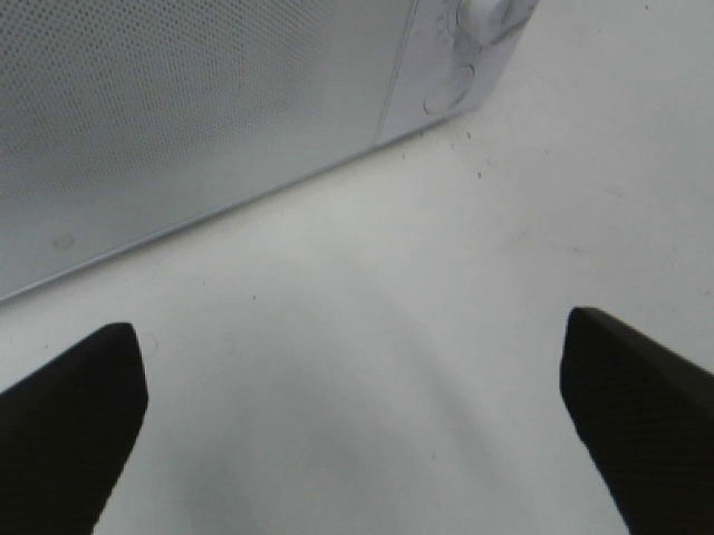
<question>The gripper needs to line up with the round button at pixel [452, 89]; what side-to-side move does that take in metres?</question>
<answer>Right: 0.060 m.</answer>
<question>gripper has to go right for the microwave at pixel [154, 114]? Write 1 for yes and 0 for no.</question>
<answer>0</answer>
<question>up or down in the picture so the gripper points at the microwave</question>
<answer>Up.</answer>
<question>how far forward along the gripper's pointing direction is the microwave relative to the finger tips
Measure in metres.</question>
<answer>0.113 m.</answer>
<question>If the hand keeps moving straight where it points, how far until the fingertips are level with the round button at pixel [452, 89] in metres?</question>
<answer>0.232 m.</answer>
